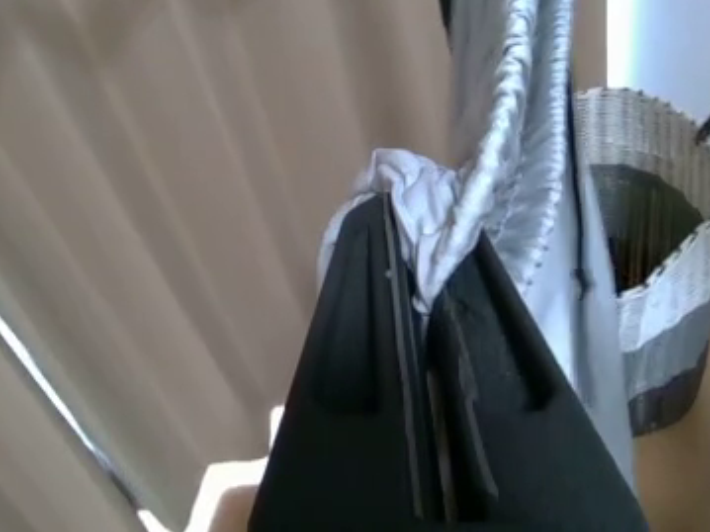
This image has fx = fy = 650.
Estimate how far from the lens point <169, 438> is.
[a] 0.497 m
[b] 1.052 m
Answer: b
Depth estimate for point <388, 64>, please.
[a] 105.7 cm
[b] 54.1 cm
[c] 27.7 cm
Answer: a
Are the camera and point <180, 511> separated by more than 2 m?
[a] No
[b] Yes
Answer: a
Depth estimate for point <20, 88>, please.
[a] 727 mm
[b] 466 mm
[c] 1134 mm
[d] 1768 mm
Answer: a
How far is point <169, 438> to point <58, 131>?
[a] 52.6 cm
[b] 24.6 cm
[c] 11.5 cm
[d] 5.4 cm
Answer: a
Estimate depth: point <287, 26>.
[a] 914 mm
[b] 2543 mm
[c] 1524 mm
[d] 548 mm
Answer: a
